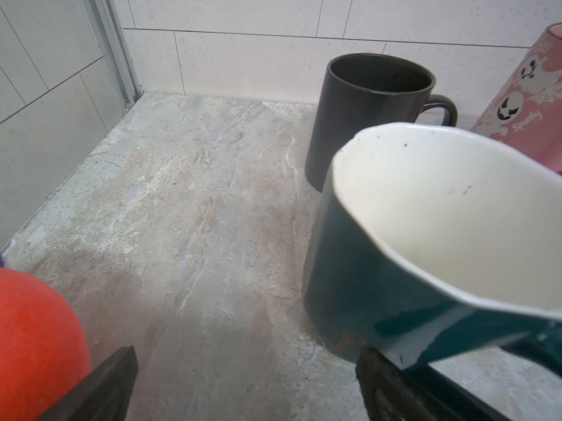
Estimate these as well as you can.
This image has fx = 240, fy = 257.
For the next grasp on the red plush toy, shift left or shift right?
Left.
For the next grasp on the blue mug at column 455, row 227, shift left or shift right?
Right.
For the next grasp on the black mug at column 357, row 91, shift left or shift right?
Right.
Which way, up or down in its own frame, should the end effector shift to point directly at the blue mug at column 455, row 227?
Up.
